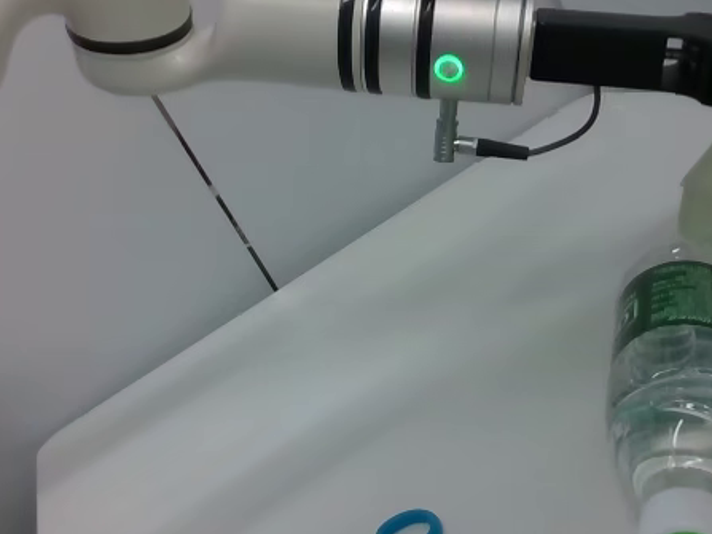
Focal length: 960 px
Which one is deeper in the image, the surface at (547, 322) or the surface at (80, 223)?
The surface at (80, 223)
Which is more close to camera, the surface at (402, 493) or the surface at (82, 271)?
The surface at (402, 493)
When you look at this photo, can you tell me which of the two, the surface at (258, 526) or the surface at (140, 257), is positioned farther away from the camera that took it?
The surface at (140, 257)
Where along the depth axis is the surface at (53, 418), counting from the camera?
32.5 in
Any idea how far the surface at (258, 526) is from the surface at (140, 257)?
14.5 in
